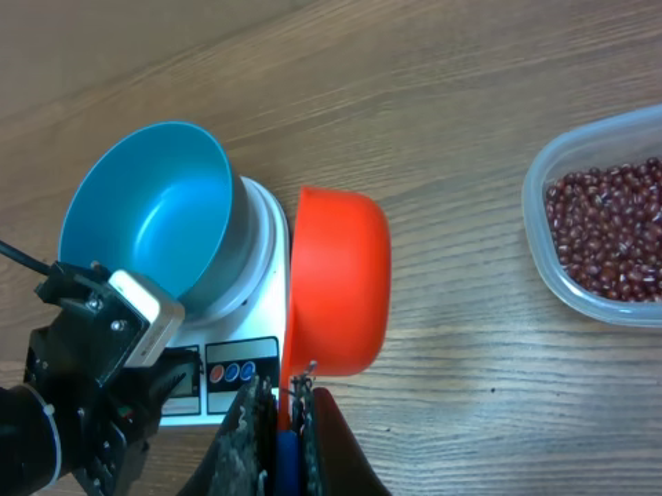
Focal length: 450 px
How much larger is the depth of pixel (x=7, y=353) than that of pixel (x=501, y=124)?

11 cm.

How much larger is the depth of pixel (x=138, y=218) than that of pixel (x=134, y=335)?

18 cm.

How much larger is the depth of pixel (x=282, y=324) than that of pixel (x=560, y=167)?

7 cm.

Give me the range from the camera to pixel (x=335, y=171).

41 cm.

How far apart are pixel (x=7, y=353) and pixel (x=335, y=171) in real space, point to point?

42 cm.

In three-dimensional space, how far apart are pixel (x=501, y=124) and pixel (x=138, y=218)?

32 cm.

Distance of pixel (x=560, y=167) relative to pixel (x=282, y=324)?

22 cm.

